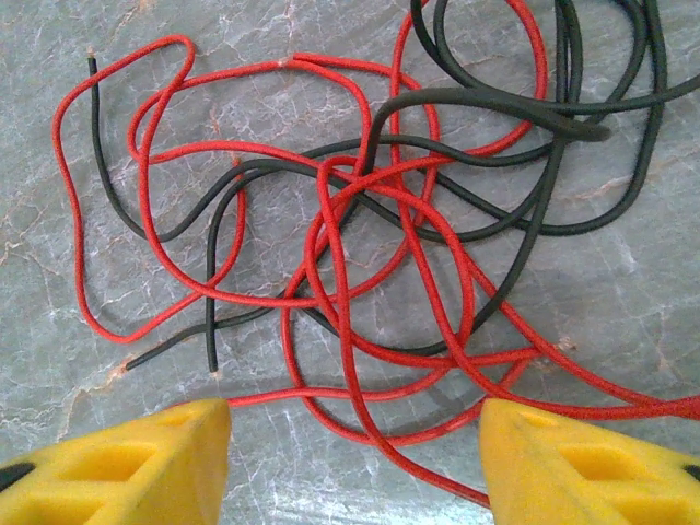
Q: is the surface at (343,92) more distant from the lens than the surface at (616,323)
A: Yes
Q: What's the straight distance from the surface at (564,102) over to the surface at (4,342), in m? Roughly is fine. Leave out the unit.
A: 0.28
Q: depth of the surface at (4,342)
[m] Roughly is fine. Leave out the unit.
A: 0.22
